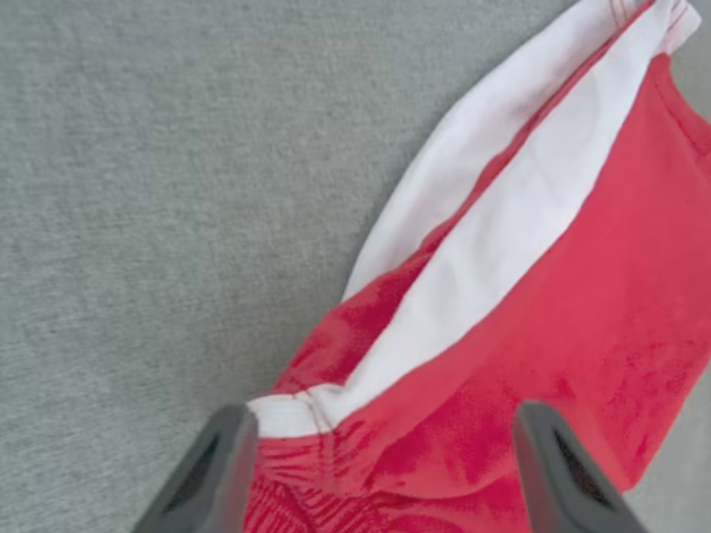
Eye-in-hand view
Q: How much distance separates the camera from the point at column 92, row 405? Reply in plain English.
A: Depth: 173 mm.
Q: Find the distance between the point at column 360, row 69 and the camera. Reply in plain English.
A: Maybe 241 mm.
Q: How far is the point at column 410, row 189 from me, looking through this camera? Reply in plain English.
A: Roughly 239 mm from the viewpoint.
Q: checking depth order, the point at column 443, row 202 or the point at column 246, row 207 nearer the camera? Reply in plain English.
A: I'd say the point at column 246, row 207.
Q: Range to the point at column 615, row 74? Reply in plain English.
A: 277 mm, roughly.
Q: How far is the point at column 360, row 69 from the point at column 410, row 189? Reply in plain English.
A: Roughly 46 mm.
